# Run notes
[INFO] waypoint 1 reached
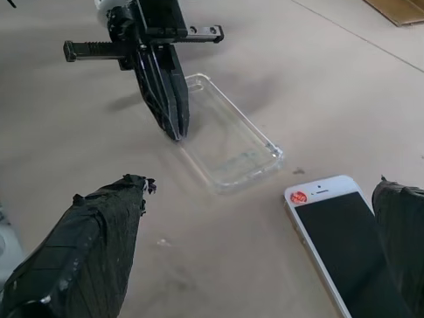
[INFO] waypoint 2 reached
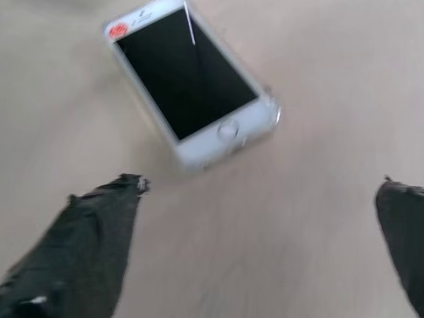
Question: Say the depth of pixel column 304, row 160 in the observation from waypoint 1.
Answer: 25.8 centimetres

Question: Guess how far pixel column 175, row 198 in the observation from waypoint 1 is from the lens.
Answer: 23.6 centimetres

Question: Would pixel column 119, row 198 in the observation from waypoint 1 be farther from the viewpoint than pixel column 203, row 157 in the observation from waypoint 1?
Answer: no

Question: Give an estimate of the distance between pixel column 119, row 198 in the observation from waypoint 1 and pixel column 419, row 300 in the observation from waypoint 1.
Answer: 7.3 centimetres

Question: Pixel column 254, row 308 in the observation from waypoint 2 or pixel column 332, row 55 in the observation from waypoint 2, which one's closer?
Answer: pixel column 254, row 308 in the observation from waypoint 2

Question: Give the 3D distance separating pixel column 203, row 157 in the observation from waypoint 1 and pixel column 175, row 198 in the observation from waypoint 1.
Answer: 4.1 centimetres

